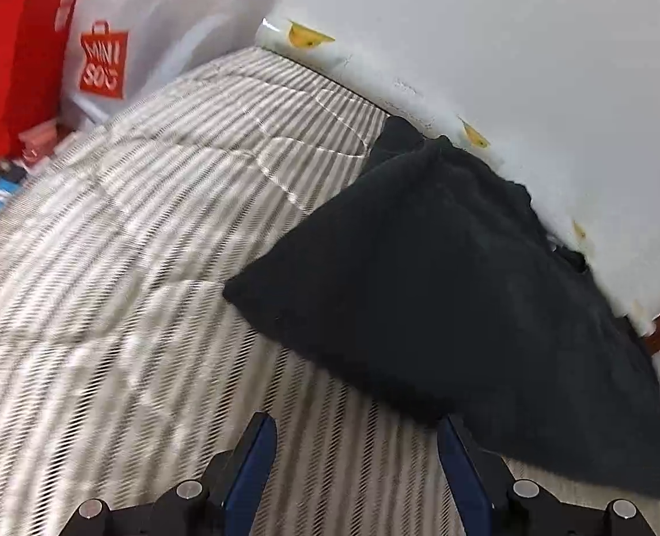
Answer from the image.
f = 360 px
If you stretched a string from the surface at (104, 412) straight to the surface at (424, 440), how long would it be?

137 millimeters

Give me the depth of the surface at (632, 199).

446 millimeters

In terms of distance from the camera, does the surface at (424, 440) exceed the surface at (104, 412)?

yes

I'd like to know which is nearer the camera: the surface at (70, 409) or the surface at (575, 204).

the surface at (70, 409)

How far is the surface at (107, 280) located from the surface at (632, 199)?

703 millimeters

